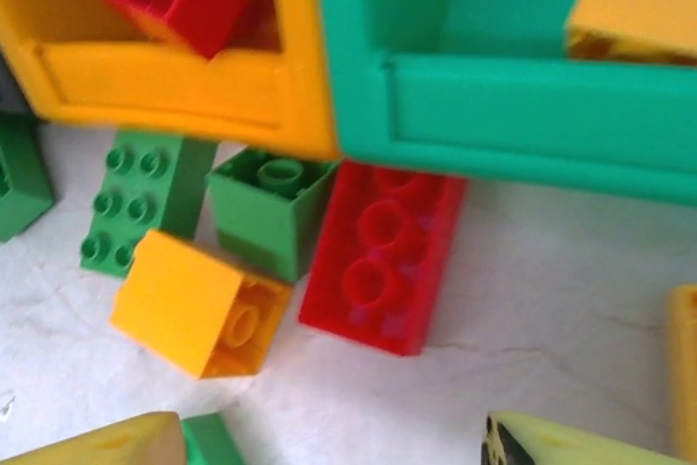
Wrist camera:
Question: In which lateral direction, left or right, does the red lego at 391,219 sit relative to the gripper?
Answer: Right.

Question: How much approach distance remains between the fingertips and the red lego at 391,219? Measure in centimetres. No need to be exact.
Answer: About 6 centimetres.

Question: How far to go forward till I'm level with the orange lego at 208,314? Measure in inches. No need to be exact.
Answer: About 2 inches.

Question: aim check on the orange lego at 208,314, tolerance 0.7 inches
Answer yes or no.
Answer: No.

